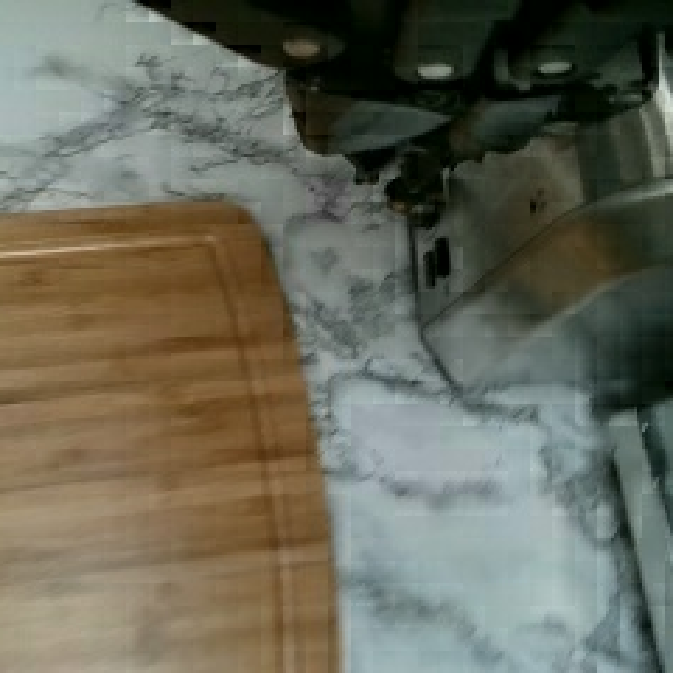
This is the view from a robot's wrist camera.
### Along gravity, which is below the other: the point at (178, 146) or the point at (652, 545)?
the point at (178, 146)

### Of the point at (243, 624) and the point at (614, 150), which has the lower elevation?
the point at (243, 624)

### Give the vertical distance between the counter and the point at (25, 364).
1.8 cm

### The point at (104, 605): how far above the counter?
1.8 cm

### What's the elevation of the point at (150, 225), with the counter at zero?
1.7 cm

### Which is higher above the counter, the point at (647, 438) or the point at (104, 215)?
the point at (647, 438)

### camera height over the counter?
38.9 cm

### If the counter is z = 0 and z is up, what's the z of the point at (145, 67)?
0.0 cm

